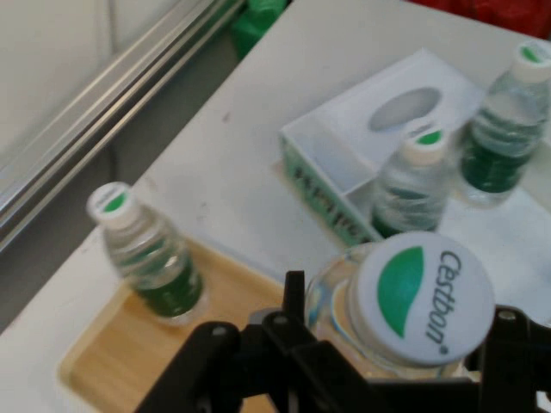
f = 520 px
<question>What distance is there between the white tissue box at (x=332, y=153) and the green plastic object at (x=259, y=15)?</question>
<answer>approx. 0.42m</answer>
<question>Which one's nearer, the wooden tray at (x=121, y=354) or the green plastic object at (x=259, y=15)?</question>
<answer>the wooden tray</answer>
